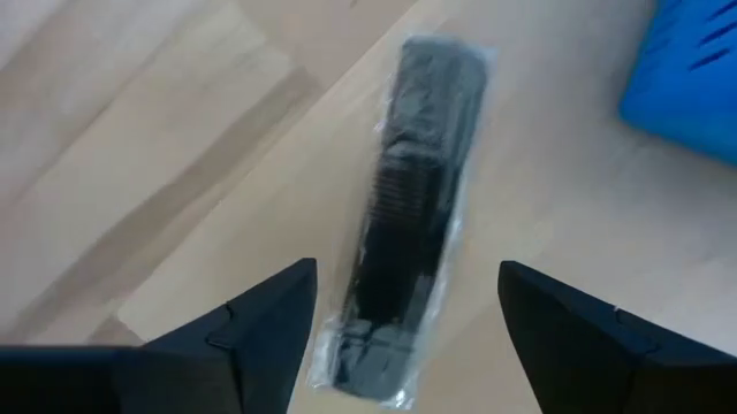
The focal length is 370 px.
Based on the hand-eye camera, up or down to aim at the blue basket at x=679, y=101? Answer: up
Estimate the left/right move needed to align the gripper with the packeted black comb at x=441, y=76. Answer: right 0.5 in
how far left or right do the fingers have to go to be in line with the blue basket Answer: right 3.0 in
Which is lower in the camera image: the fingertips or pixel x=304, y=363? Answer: pixel x=304, y=363
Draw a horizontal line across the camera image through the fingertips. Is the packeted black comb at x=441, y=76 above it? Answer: yes
